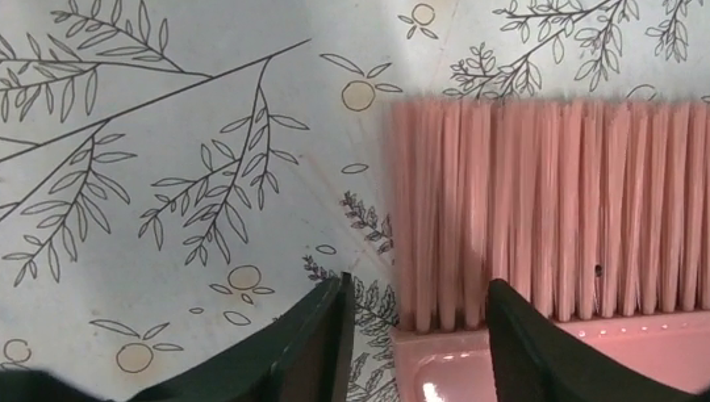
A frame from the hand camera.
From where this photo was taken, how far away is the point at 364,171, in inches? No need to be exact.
6in
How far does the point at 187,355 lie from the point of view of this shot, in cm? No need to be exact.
15cm
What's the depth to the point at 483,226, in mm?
151mm
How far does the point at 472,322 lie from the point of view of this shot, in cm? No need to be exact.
15cm
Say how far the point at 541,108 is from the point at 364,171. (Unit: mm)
52mm
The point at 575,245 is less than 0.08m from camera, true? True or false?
False
